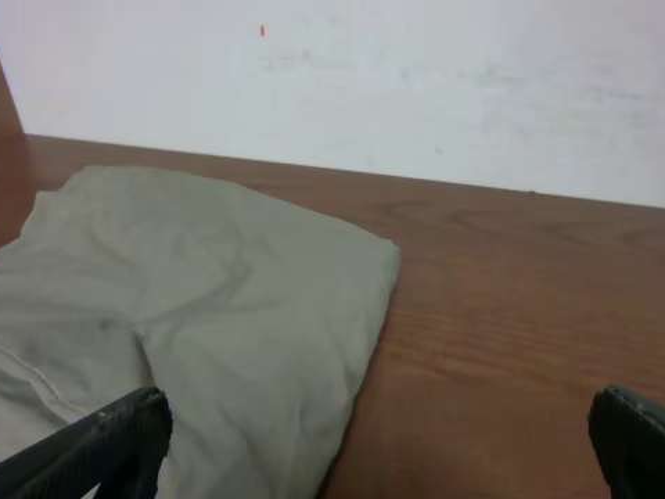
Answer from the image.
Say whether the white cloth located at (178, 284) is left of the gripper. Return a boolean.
True
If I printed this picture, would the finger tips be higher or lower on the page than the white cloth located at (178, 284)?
Lower
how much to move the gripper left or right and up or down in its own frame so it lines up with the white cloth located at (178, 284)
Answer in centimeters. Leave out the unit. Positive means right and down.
-13.4, 7.8
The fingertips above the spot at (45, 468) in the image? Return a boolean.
True
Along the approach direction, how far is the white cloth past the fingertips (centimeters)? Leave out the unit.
18.3
